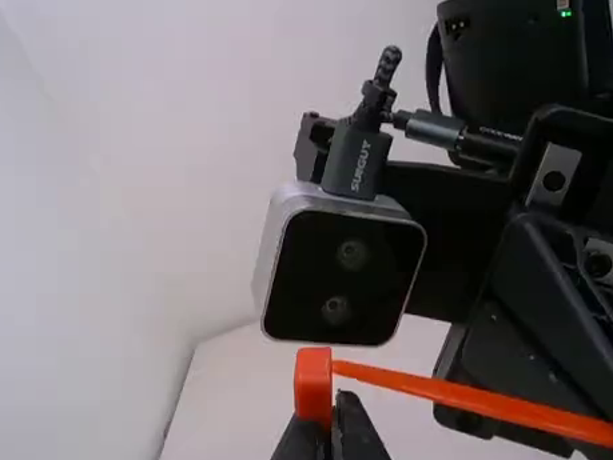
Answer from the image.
Question: depth from camera for the spot at pixel (x=59, y=362)
Answer: About 25.6 inches.

Question: In this photo, does the spot at pixel (x=390, y=226) lie less than 4 inches from the point the shot was taken from? Write 1 for yes and 0 for no.
Answer: 0

Question: what is distance between the spot at pixel (x=608, y=342) and the spot at pixel (x=235, y=230)
Answer: ~35.2 inches

Question: 11 inches — is the spot at pixel (x=433, y=428) closer than that to the camera? Write 1 for yes and 0 for no.
Answer: 0

Question: depth of the spot at pixel (x=226, y=110)
Answer: It's about 35.5 inches away.

Question: Does the spot at pixel (x=608, y=342) lie farther from the camera than the spot at pixel (x=235, y=230)? Write 1 for yes and 0 for no.
Answer: 0

